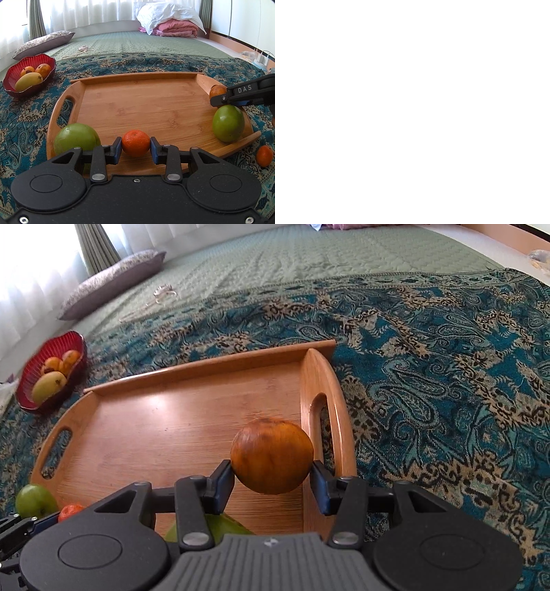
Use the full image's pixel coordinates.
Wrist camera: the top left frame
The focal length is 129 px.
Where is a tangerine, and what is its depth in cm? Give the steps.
Pixel: (135, 143)
Endpoints: (135, 157), (136, 129)
Size in the image = sqrt((136 - 135)**2 + (157 - 129)**2) = 28 px
Physical size ~ 3.1 cm
Distance from the camera = focal length * physical size / size in the image = 129 * 3.1 / 28 = 14.3 cm
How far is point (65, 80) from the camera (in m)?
0.34
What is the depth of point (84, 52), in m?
0.62
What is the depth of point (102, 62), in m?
0.45
